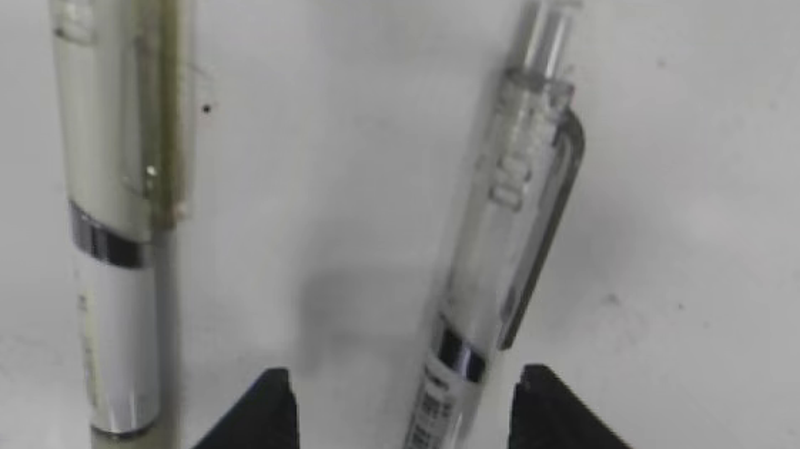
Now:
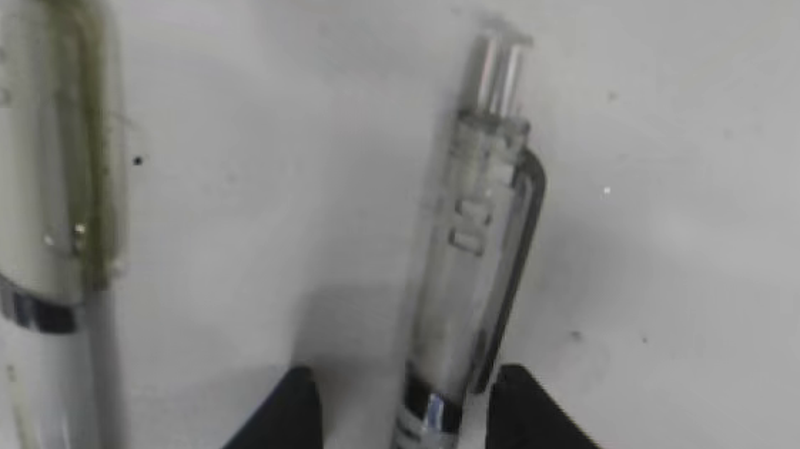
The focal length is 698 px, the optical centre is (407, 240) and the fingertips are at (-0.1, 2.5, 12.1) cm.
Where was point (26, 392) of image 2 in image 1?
[95, 322]
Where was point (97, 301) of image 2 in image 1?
[164, 241]
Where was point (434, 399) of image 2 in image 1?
[462, 348]
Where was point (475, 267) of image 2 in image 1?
[512, 222]
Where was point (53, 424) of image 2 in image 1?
[118, 354]
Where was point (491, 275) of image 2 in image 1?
[526, 231]
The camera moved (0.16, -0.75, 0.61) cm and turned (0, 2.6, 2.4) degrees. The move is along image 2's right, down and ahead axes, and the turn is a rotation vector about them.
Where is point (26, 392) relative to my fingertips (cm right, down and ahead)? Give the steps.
Same point in image 1: (95, 322)
Lens distortion: small
Corrected for the turn = (95, 322) rotated by (0, -2.6, -2.4) degrees = (60, 338)
Shift in y = 338 - 392 = -54 px
Pixels from centre = 338 - 240 = 98 px
Depth = (focal length · move down - pixels from centre · move ahead) / shift = (698 · (-0.75) - 98 · 0.61) / (-54) = (-523.5 - 59.78) / (-54) = -583.28 / (-54) = 10.8 cm
Right of the camera = (x - centre x) · depth / focal length = (26 - 407) · 10.8 / 698 = -5.9 cm
Down from the camera = (y - centre y) · depth / focal length = (392 - 240) · 10.8 / 698 = 2.4 cm
From the fingertips = (right, down, depth) - fingertips = (-5.9, 2.4, 10.8) - (-0.1, 2.5, 12.1) = (-5.8, -0.1, -1.3) cm
Between the fingers? no
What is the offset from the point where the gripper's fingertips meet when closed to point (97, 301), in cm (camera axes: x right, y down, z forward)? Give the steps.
Same point in image 1: (164, 241)
Lens distortion: small
Corrected for the turn = (164, 241) rotated by (0, -2.6, -2.4) degrees = (128, 252)
Shift in y = 252 - 301 = -49 px
Pixels from centre = 252 - 240 = 12 px
Depth = (focal length · move down - pixels from centre · move ahead) / shift = (698 · (-0.75) - 12 · 0.61) / (-49) = (-523.5 - 7.32) / (-49) = -530.82 / (-49) = 10.8 cm
Right of the camera = (x - centre x) · depth / focal length = (97 - 407) · 10.8 / 698 = -4.8 cm
Down from the camera = (y - centre y) · depth / focal length = (301 - 240) · 10.8 / 698 = 0.9 cm
From the fingertips = (right, down, depth) - fingertips = (-4.8, 0.9, 10.8) - (-0.1, 2.5, 12.1) = (-4.7, -1.6, -1.3) cm
Between the fingers? no
